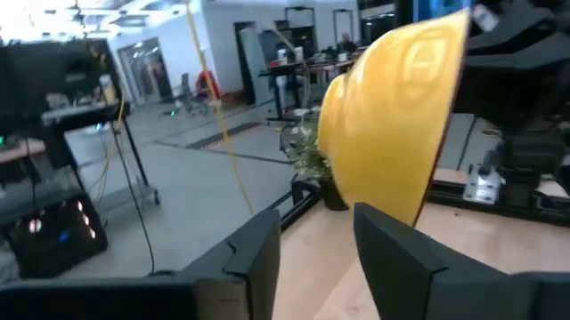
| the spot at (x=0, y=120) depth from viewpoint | 79.6 inches. |
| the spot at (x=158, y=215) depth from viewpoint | 98.8 inches. |
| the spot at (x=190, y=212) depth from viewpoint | 97.9 inches. |
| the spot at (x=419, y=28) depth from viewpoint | 4.7 inches. |
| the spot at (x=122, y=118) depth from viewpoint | 93.1 inches. |
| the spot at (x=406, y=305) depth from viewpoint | 2.7 inches. |
